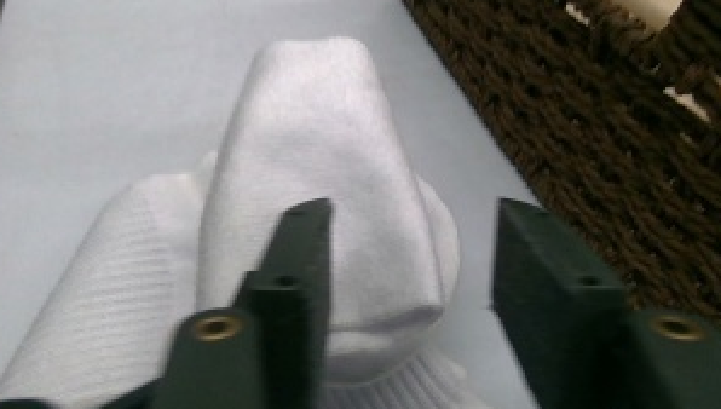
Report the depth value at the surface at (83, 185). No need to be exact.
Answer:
19 centimeters.
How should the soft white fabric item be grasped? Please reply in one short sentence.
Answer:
It should be pinched gently by a raised fold so that the knit is not snagged or overstretched.
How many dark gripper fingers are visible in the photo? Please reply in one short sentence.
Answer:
Two dark gripper fingers are visible.
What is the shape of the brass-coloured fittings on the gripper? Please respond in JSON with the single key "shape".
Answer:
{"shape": "round"}
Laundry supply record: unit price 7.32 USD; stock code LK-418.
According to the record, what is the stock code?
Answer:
The code is LK-418.
